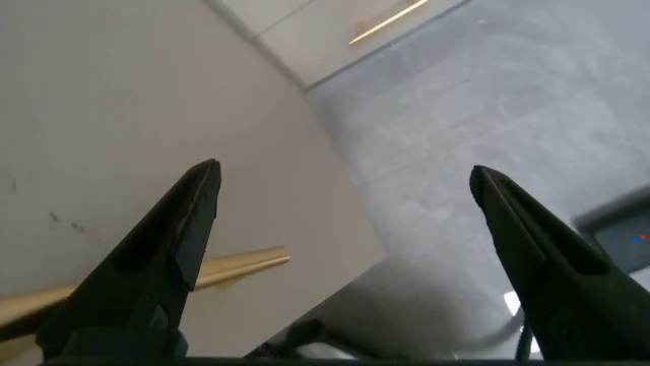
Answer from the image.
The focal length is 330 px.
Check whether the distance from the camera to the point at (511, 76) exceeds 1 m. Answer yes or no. No
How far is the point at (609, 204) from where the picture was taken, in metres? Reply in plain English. The depth of the point at (609, 204) is 0.602 m.
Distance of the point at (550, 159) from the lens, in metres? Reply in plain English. Relative to the camera, the point at (550, 159) sits at a depth of 0.642 m.
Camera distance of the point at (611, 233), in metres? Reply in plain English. The depth of the point at (611, 233) is 0.593 m.
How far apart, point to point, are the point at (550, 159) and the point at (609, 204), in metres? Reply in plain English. Measured in 3D, the distance from the point at (550, 159) to the point at (609, 204) is 0.126 m.
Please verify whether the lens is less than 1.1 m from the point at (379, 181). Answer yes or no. Yes
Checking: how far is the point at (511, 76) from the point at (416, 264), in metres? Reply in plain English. A string stretched from the point at (511, 76) to the point at (416, 264) would measure 0.441 m.
